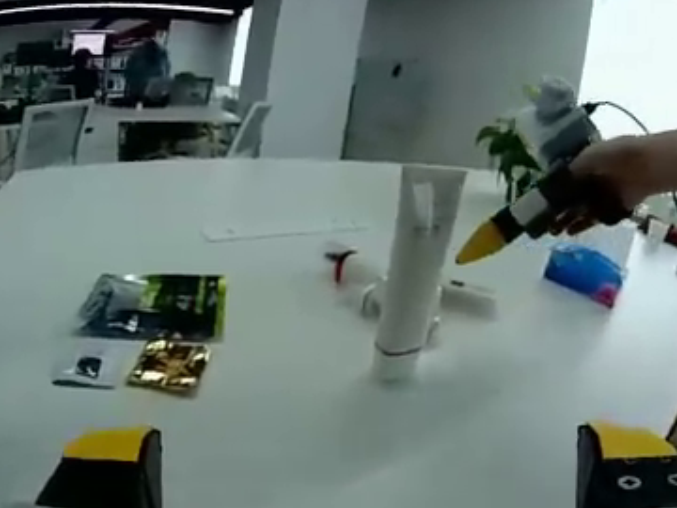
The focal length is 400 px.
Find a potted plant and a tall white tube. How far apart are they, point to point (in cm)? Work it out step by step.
Potted plant: at (518, 166), depth: about 102.3 cm
Tall white tube: at (429, 194), depth: about 28.0 cm
Difference in the image plane: about 40.4 cm
Depth difference = 102.3 - 28.0 = 74.3 cm
Distance = sqrt(difference in the image plane^2 + depth difference^2) = sqrt(40.4^2 + 74.3^2) = 84.6 cm
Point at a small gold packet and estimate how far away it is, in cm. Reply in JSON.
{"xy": [170, 364], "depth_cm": 29.9}
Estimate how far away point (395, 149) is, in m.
3.706
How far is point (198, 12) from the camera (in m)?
4.897
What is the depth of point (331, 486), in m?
0.228
